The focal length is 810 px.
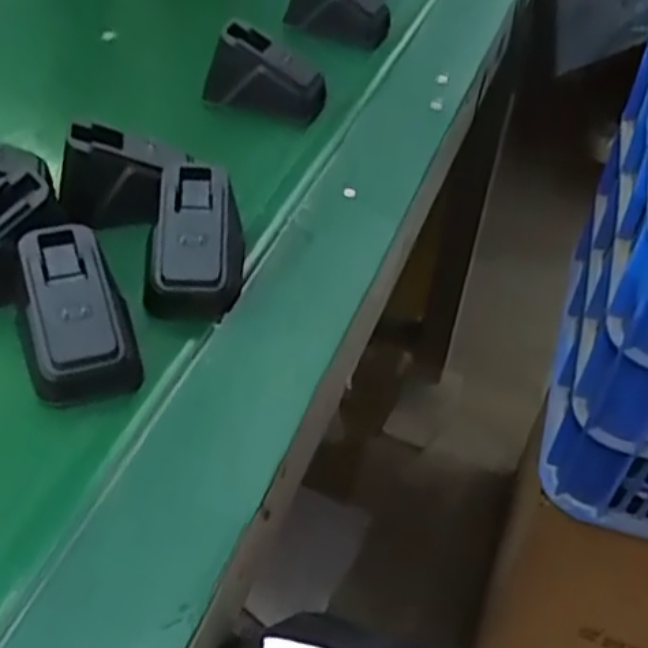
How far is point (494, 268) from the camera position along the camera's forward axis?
4.569ft

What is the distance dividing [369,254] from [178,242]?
10.6 cm

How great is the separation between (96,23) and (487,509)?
917 mm

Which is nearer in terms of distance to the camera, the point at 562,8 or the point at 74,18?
the point at 562,8

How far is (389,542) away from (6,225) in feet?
3.145

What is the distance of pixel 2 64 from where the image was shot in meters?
1.310

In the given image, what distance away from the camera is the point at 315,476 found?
117.9 cm

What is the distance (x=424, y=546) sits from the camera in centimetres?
120.7

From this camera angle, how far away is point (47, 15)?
120.6cm

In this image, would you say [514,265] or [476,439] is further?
[514,265]

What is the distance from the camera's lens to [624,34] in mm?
834

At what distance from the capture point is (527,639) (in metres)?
0.845

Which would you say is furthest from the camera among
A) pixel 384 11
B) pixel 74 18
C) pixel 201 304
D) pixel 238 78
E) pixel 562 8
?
pixel 74 18

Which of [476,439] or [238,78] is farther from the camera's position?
[476,439]

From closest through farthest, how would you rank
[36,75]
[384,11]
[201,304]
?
[201,304] < [384,11] < [36,75]

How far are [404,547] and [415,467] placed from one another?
0.395 ft

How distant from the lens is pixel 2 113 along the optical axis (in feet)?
4.584

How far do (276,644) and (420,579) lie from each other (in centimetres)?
100.6

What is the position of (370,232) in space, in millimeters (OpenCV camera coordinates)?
(24, -47, 424)

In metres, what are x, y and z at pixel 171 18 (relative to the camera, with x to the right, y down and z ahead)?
(-0.207, -0.414, 1.109)

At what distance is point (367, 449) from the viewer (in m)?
1.203

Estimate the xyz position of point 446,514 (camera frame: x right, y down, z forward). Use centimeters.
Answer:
(18.5, 28.7, 121.6)

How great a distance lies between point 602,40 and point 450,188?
276 mm
